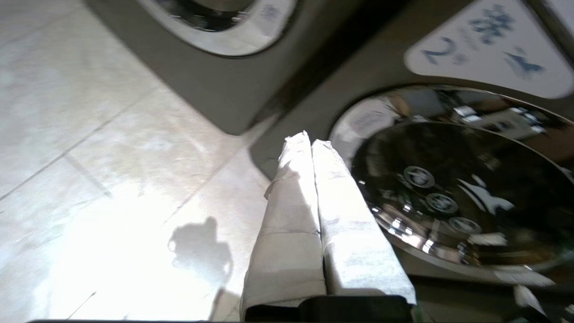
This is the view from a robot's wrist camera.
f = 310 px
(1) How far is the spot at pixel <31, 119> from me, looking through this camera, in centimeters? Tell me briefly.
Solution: The range from the camera to the spot at pixel <31, 119> is 86.0 centimeters.
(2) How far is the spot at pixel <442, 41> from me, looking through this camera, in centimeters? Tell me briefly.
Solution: The range from the camera to the spot at pixel <442, 41> is 43.8 centimeters.
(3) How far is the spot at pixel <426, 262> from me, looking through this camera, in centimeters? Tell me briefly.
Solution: The range from the camera to the spot at pixel <426, 262> is 89.4 centimeters.
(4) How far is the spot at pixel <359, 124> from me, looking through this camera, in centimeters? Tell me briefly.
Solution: The range from the camera to the spot at pixel <359, 124> is 64.6 centimeters.
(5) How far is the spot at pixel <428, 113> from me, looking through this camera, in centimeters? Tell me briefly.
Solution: The range from the camera to the spot at pixel <428, 113> is 53.9 centimeters.
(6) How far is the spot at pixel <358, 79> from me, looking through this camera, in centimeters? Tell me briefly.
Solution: The range from the camera to the spot at pixel <358, 79> is 56.9 centimeters.
